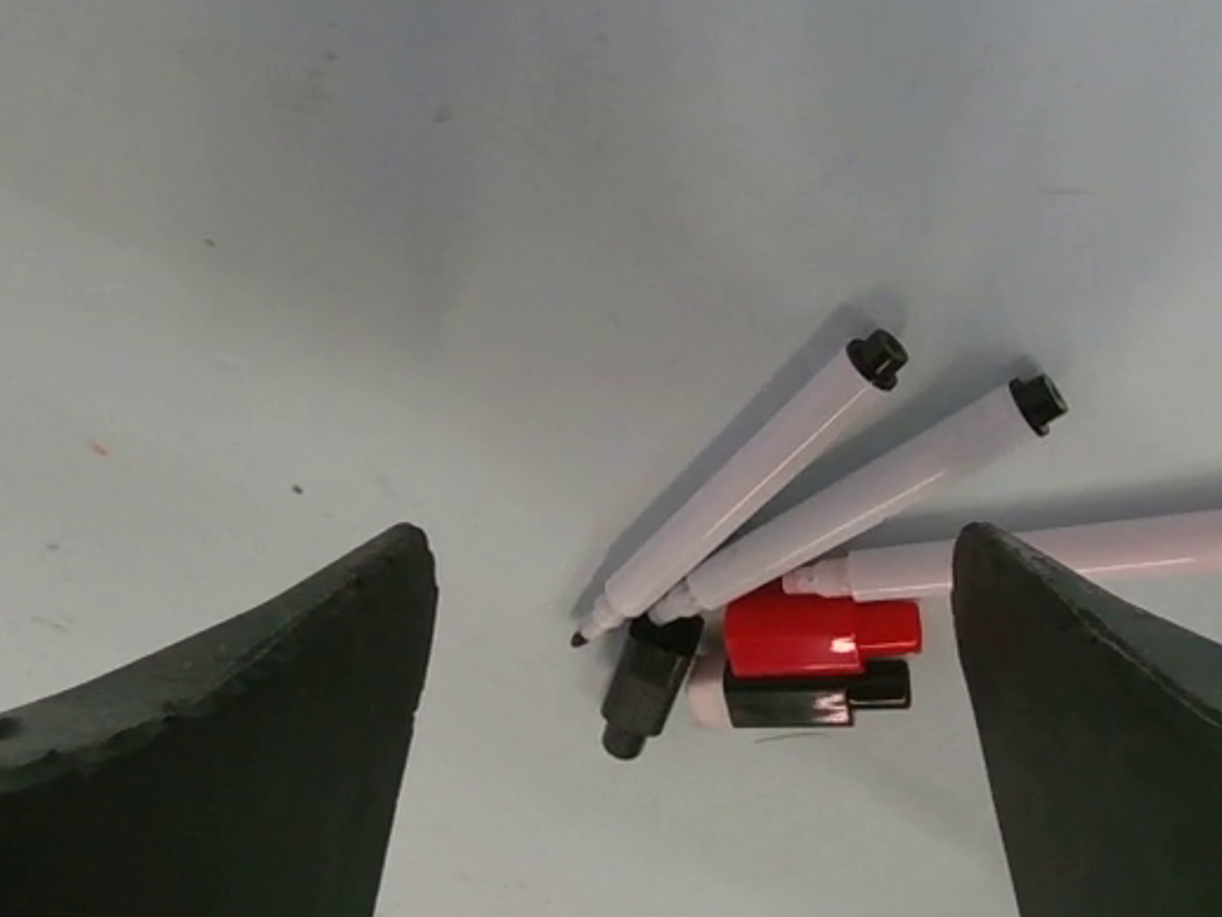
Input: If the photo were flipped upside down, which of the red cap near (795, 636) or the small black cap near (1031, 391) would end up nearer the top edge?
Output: the red cap
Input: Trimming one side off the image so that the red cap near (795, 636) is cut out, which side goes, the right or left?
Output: right
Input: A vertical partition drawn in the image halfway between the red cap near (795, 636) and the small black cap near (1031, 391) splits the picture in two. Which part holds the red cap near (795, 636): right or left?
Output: left
